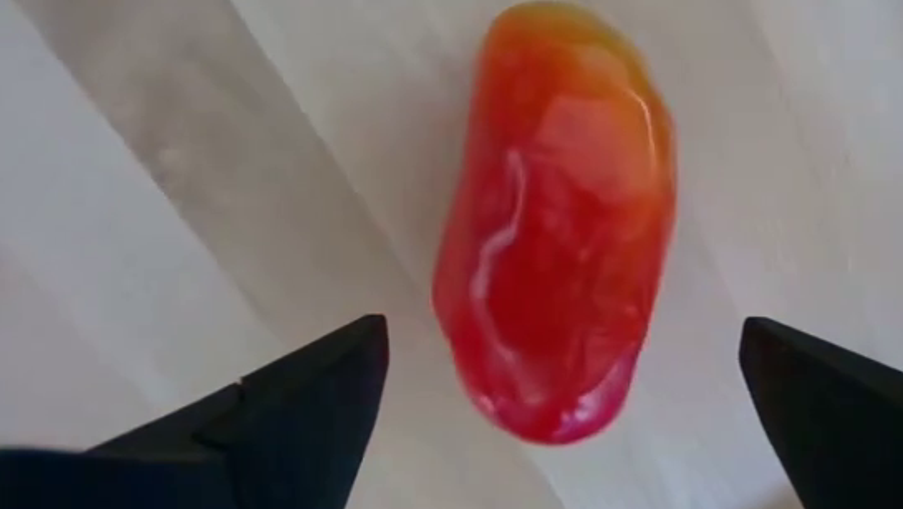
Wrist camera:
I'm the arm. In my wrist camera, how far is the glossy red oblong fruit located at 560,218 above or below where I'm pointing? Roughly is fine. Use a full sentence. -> According to the wrist camera, the glossy red oblong fruit located at 560,218 sits relative to the claw's center line at 2 cm up.
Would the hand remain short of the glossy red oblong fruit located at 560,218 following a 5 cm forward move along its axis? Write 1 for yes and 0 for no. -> 0
